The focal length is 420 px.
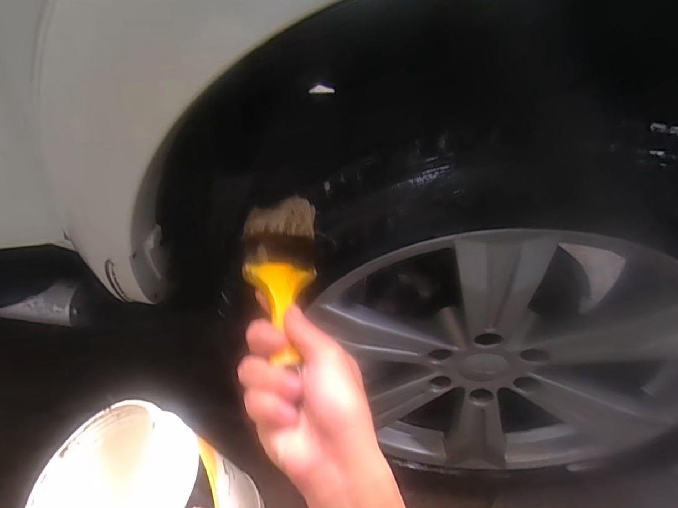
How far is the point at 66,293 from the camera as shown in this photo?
0.64 m

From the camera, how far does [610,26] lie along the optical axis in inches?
19.74

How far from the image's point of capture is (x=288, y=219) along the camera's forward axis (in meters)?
0.40

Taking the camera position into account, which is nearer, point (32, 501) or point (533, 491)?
point (32, 501)

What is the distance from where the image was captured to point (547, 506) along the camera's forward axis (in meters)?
0.78

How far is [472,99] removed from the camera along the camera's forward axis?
66.1cm

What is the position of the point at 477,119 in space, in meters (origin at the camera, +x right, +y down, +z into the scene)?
(0.222, -0.215, 0.670)

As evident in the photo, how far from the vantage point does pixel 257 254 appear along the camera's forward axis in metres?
0.36

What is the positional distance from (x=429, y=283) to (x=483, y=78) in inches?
12.81

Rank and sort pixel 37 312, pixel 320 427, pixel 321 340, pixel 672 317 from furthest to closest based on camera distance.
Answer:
pixel 37 312 → pixel 672 317 → pixel 321 340 → pixel 320 427

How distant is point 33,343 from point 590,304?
1.17m

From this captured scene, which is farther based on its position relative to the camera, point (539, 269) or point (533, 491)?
point (533, 491)

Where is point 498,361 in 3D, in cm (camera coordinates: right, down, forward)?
(22.3, 15.0, 58.6)

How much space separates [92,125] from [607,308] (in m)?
0.64

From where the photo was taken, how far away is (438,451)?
0.76m

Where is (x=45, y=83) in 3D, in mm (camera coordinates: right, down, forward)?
(-264, -153, 377)

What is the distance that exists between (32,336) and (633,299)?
47.71 inches

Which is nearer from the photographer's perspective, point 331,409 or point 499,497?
point 331,409

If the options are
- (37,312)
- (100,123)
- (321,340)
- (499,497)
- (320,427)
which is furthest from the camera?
(499,497)

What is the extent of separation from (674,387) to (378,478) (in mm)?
509

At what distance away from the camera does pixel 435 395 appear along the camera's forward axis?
2.079 feet

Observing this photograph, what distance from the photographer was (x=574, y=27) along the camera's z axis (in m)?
0.53

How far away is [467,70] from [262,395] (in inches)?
22.92
